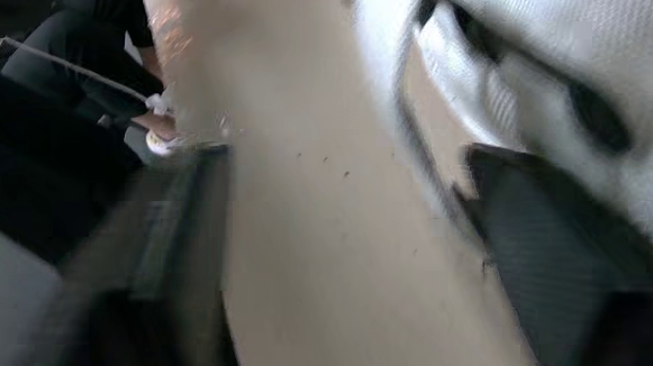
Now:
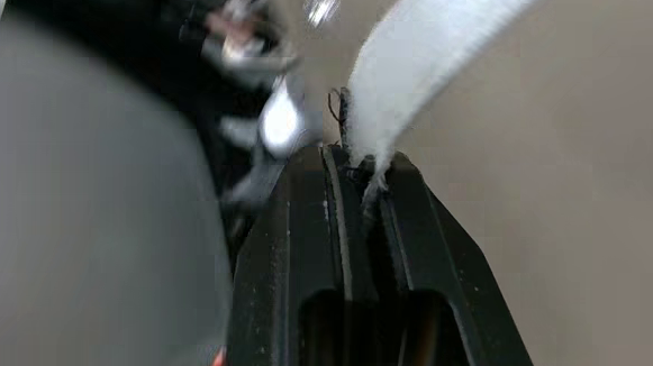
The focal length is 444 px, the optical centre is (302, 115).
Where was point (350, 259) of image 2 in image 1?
on the gripper
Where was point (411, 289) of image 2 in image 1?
on the gripper
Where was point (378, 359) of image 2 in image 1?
on the gripper
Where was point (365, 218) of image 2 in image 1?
on the gripper
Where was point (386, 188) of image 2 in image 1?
on the gripper
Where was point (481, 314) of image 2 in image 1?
on the gripper
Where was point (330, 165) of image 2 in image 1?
on the gripper
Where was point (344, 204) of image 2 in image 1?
on the gripper
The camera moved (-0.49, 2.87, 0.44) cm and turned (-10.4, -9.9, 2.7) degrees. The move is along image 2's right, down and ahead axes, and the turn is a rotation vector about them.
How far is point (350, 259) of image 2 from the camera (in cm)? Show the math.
In image 1: it moves with the camera, so can't triangulate
Depth by eye ≈ 6.1 cm
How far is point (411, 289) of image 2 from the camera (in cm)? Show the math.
In image 1: it moves with the camera, so can't triangulate
Depth by eye ≈ 5.8 cm
